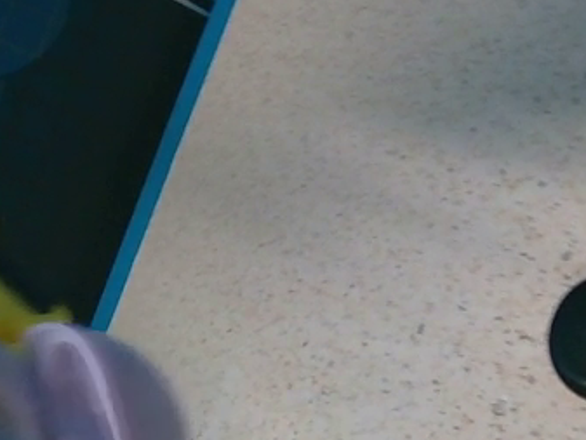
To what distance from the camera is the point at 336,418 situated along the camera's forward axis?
1.196 ft

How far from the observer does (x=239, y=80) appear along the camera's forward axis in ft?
1.990

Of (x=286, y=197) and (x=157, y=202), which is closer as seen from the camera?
(x=286, y=197)

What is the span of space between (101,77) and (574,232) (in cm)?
54.1

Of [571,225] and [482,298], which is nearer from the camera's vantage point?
[571,225]

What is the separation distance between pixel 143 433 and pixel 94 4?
653 millimetres

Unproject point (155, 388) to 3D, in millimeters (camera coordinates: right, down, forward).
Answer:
(-21, 26, 105)

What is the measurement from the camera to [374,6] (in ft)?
1.534

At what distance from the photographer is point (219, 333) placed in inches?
19.48

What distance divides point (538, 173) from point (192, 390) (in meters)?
0.307

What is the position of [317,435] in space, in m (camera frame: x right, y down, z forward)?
(0.013, 0.120, 0.372)

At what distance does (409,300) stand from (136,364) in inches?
10.26

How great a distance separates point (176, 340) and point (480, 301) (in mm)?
304

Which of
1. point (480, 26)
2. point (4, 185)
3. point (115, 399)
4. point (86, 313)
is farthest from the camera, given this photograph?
point (86, 313)

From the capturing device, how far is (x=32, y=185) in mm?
692

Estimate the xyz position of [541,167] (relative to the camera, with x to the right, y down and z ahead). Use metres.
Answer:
(0.114, -0.024, 0.306)

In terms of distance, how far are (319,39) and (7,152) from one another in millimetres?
337

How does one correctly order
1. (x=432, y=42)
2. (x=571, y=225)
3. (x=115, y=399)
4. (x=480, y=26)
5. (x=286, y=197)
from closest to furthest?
(x=115, y=399), (x=571, y=225), (x=480, y=26), (x=432, y=42), (x=286, y=197)

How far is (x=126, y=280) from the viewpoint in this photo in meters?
0.713

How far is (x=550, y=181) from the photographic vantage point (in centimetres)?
30.0

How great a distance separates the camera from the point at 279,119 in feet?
1.724

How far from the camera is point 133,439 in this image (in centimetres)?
10.0

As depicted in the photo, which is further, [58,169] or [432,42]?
[58,169]
